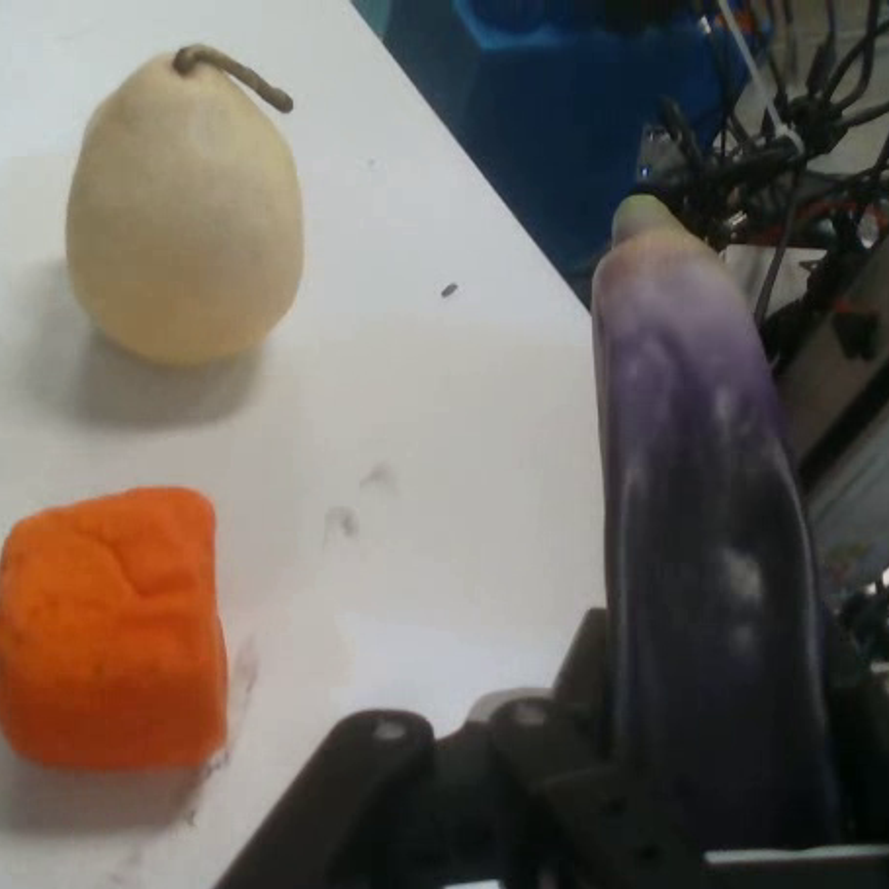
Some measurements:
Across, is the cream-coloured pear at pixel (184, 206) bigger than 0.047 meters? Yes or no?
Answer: yes
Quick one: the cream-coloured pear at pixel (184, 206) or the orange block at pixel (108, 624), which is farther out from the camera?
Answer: cream-coloured pear
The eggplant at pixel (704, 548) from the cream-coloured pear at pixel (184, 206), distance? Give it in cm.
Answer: 19.6
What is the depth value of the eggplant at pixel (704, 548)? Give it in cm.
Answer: 16.0
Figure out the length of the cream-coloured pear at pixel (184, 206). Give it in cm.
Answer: 8.7
